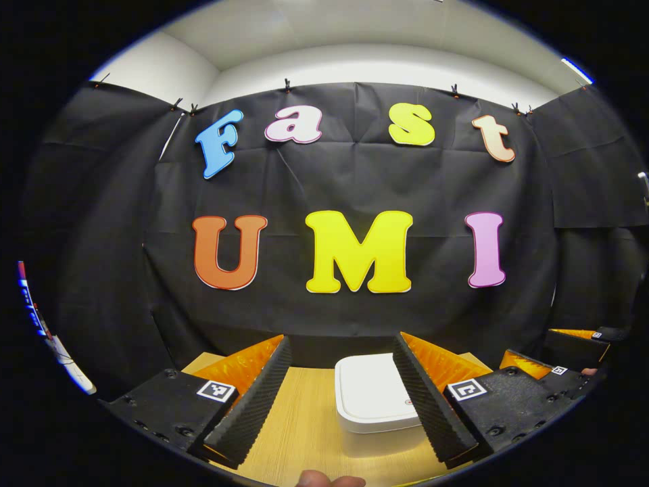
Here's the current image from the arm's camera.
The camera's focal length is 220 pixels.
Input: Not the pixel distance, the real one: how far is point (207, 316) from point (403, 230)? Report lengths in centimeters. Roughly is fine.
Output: ~73 cm
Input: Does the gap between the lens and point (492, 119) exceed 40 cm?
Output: yes
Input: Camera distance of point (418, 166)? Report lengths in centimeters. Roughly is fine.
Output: It's 63 cm away.
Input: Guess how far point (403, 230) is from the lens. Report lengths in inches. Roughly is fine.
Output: Around 24 in.
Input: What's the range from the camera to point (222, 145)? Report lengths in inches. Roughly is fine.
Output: Around 27 in.
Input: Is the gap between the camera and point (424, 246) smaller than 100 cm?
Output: yes
